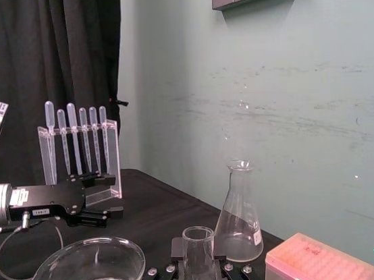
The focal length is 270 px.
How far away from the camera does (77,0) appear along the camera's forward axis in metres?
0.841

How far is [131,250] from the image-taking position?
0.870 feet

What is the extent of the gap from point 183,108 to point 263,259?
0.715 m

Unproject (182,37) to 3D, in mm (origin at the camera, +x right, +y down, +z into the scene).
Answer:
(-19, -373, 989)

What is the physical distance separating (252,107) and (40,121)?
0.843 metres

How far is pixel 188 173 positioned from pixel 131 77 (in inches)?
22.66

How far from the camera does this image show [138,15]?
1.184 m

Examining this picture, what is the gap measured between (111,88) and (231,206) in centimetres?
91.0

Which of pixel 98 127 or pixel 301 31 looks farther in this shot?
pixel 301 31

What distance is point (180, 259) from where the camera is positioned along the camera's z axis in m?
0.150

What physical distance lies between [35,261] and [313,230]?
0.651 metres

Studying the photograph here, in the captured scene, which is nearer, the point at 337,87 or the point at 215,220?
the point at 215,220

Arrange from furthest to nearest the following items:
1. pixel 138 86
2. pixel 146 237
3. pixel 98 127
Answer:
pixel 138 86, pixel 98 127, pixel 146 237

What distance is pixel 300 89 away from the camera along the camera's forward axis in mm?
674

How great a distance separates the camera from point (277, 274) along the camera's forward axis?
33.3cm

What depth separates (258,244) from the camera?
0.409 metres

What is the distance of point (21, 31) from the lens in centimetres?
101.1

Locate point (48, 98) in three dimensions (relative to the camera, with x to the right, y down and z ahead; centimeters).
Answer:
(-54.9, -16.3, 104.3)

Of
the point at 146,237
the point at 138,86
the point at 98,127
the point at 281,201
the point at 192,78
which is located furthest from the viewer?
the point at 138,86

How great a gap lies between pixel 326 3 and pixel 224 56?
0.312 m

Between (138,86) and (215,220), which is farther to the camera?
(138,86)

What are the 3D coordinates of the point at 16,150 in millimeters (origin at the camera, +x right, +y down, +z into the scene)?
(-722, 43, 1105)

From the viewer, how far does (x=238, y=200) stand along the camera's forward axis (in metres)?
0.410
